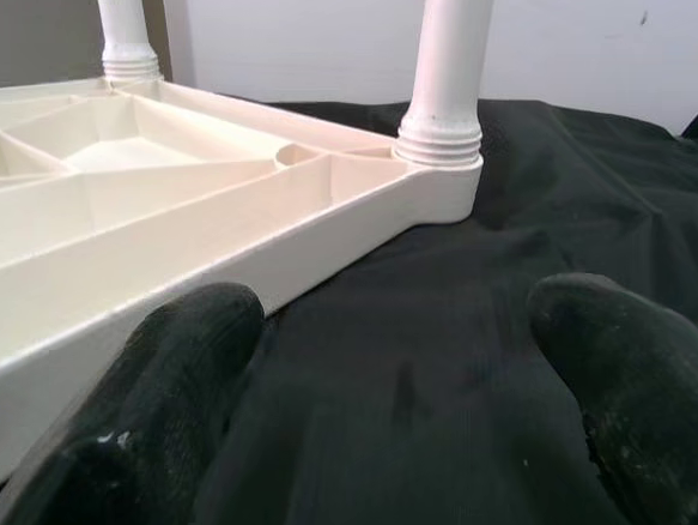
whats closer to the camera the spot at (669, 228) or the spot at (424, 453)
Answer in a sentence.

The spot at (424, 453) is closest.

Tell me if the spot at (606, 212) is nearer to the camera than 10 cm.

no

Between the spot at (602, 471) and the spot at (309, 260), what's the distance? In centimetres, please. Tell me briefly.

Somewhere around 14.0 cm.

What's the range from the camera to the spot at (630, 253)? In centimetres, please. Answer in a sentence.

The depth is 21.9 cm.

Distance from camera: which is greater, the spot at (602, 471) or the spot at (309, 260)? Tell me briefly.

The spot at (309, 260).

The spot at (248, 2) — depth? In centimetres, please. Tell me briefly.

About 51.6 cm.

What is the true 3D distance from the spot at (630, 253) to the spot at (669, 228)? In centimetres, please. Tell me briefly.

About 3.4 cm.

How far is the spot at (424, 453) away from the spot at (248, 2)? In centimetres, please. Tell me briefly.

Approximately 52.4 cm.

